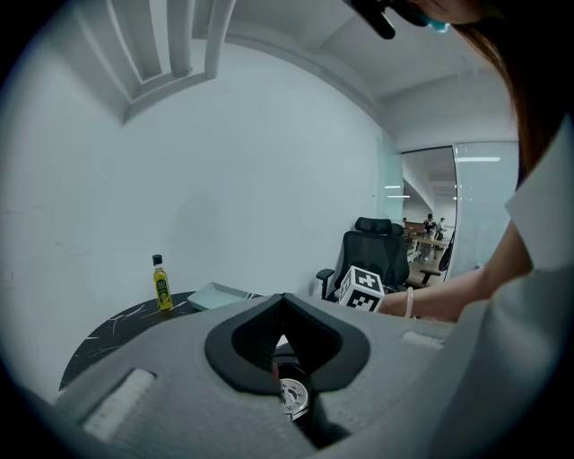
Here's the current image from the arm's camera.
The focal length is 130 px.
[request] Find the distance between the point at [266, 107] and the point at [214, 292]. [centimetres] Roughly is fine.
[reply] about 119 centimetres
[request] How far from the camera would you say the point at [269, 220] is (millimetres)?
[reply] about 894 millimetres
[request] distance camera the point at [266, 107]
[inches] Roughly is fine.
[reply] about 30 inches
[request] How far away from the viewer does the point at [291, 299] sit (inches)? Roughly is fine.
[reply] about 4 inches
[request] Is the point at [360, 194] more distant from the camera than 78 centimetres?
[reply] yep
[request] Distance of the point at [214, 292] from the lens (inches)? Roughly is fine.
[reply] about 21 inches
